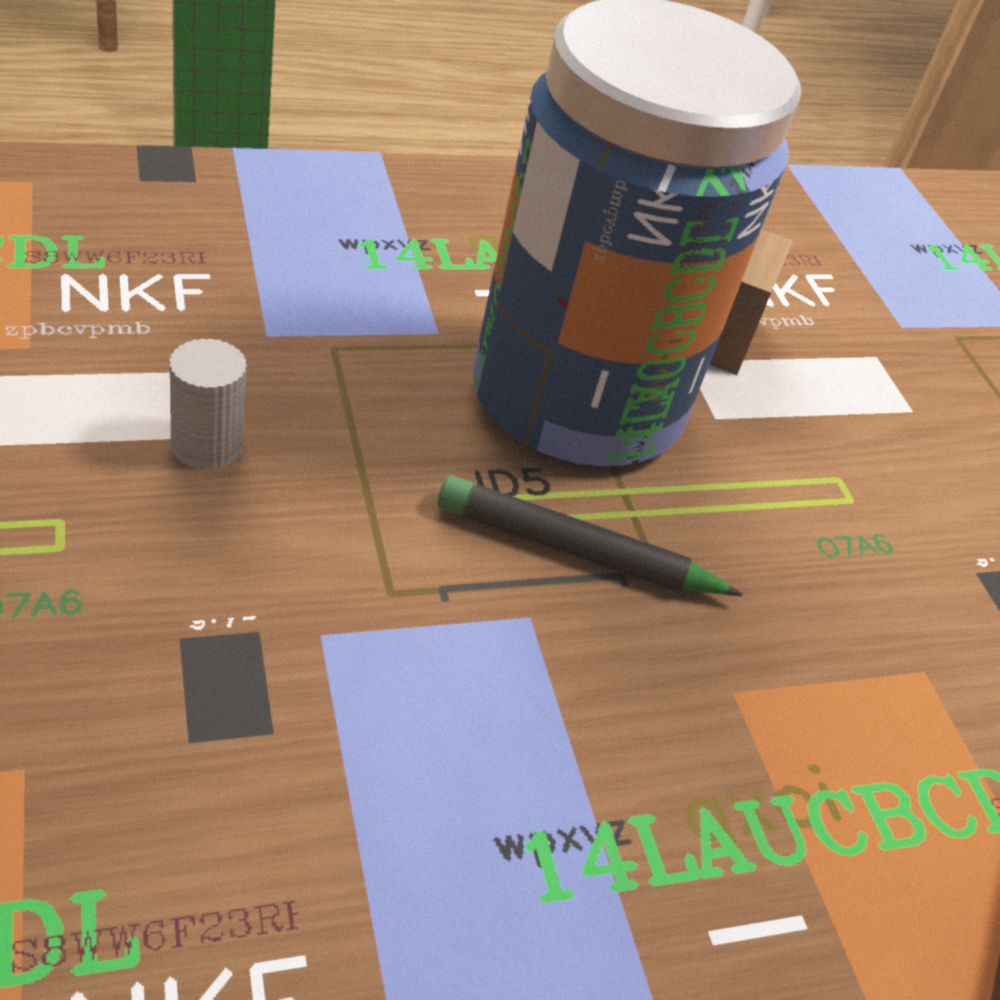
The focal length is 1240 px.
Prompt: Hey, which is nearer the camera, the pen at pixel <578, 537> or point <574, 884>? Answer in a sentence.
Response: From the camera's viewpoint, the closer of the pen at pixel <578, 537> and point <574, 884> is point <574, 884>.

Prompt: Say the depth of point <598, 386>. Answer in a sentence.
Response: Along the camera's viewing axis, point <598, 386> is 14.3 inches out.

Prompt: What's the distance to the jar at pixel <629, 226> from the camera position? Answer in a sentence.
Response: The estimated depth of the jar at pixel <629, 226> from the camera is 12.8 inches.

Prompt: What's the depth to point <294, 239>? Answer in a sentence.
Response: The scene depth at point <294, 239> is 17.7 inches.

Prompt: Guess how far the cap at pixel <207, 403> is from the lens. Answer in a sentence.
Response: The distance from the camera to the cap at pixel <207, 403> is 13.6 inches.

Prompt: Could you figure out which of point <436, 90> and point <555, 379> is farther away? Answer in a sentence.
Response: Between point <436, 90> and point <555, 379>, the one lying at greater depth is point <436, 90>.

